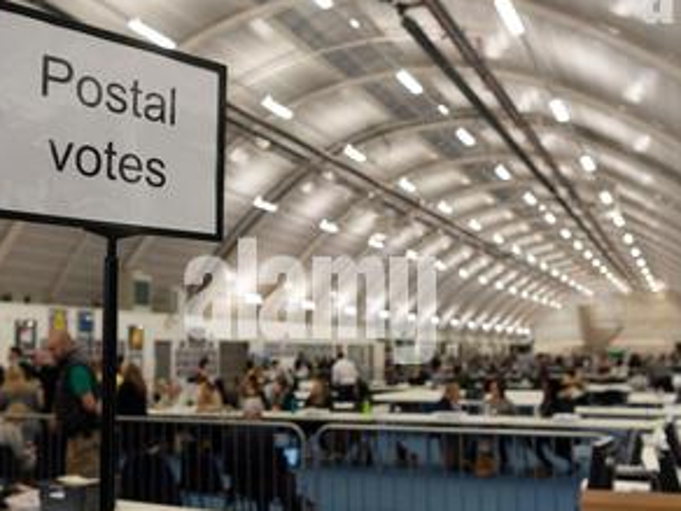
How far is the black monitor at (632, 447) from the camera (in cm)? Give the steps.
Endpoints: (632, 430), (632, 465)
Actual size ≈ 26.3 cm
Size in the image = 465 − 430 = 35 px
Focal length ≈ 680 px
Distance from the camera = focal length × actual size ÷ size in the image = 680 × 26.3 ÷ 35 = 511.0 cm
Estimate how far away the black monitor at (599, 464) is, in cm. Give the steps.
Endpoints: (605, 439), (600, 490)
Actual size ≈ 20.7 cm
Size in the image = √((605 − 600)² + (490 − 439)²) = 51 px
Distance from the camera = focal length × actual size ÷ size in the image = 680 × 20.7 ÷ 51 = 276.0 cm
